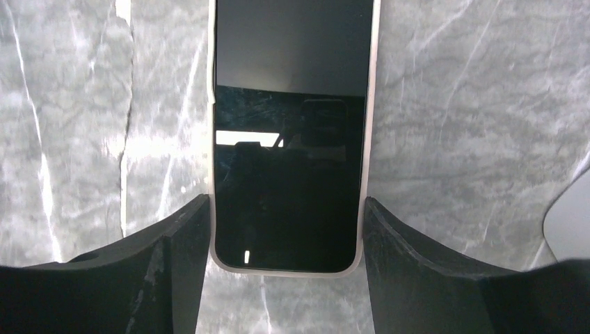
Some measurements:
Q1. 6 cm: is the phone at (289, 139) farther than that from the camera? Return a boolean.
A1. true

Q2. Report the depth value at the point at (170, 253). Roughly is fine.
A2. Somewhere near 10 cm.

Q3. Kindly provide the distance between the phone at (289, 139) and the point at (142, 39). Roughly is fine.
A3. That's roughly 8 cm.

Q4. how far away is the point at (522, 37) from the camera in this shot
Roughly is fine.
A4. I'd say 14 cm.

